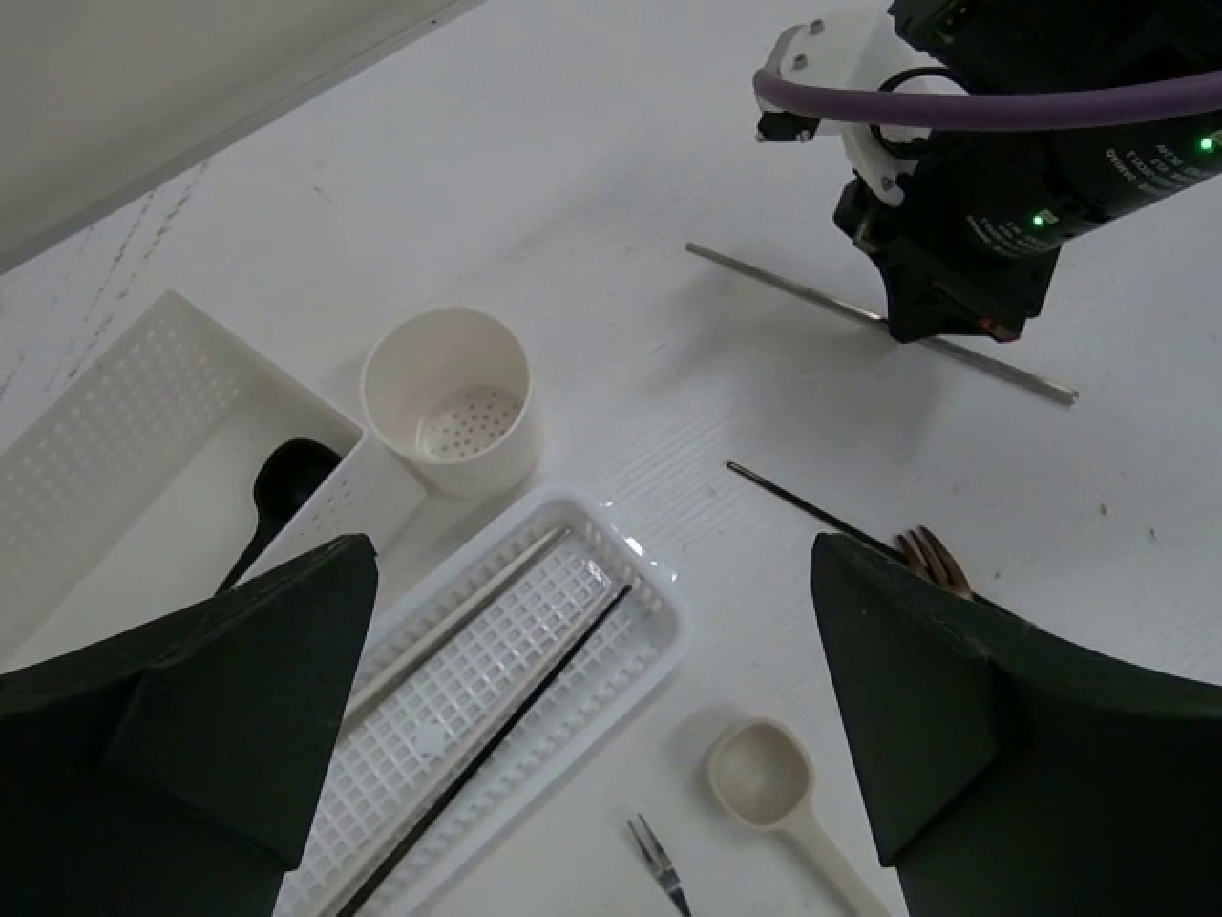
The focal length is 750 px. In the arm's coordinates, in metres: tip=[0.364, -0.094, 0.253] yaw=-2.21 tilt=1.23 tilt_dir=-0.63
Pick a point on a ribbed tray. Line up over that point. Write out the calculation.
Ribbed tray: pixel (573, 698)
Spot straight below the gripper: (615, 657)
Error right in the picture ≈ -0.021 m
Error up in the picture ≈ -0.019 m
Picture right, in the arm's axes = (cos(yaw), sin(yaw)) = (cos(-2.21), sin(-2.21)) = (-0.597, -0.803)
Picture up, in the arm's axes = (-sin(yaw), cos(yaw)) = (0.803, -0.597)
Move = error right · picture right + error up · picture up = -0.021 · (-0.597, -0.803) + (-0.019) · (0.803, -0.597) = (-0.003, 0.028) m
Target = tip + move = (0.364, -0.094) + (-0.003, 0.028) = (0.361, -0.066) m
Distance to move = √((-0.003)² + 0.028²) = 0.028 m
Lined up before the move (within 0.02 m)? 0.028 ≥ 0.02, so no
